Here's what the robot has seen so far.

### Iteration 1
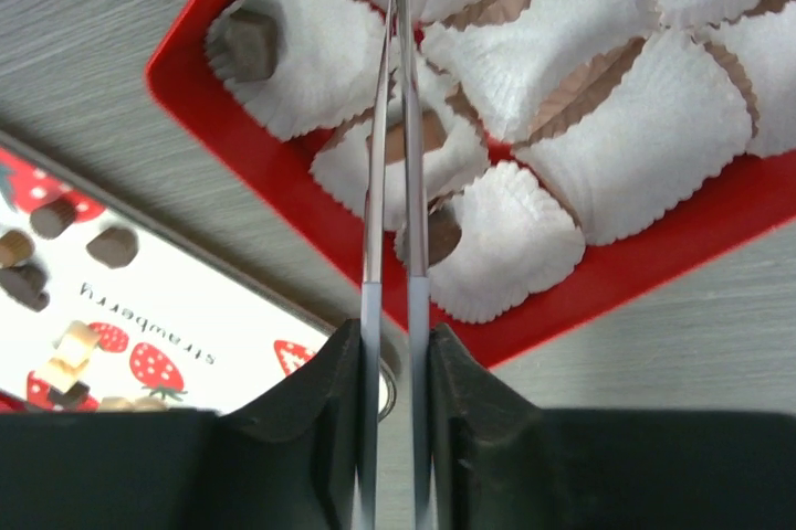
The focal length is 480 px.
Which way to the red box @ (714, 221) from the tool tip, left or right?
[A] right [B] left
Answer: A

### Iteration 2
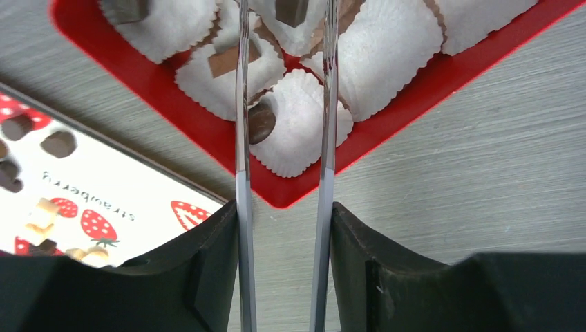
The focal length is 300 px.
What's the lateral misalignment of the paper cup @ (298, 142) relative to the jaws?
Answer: right by 1.2 cm
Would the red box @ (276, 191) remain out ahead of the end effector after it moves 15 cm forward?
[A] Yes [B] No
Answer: B
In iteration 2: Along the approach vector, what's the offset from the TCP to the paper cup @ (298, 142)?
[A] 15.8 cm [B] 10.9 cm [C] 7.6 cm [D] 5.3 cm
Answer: B
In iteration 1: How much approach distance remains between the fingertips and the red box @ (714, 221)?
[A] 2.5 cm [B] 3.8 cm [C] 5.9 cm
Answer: C
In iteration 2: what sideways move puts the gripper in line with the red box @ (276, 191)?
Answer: left by 0.7 cm
